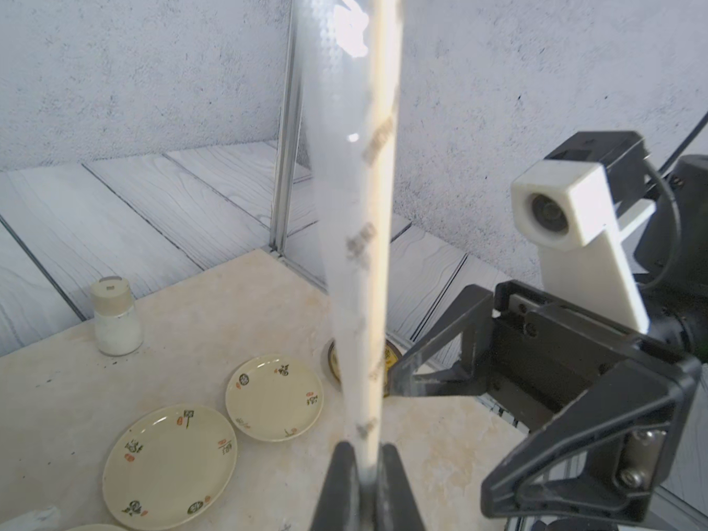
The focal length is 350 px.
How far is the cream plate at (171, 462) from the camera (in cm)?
44.0
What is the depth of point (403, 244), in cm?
72.9
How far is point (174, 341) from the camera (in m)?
0.597
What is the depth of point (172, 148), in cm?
61.7
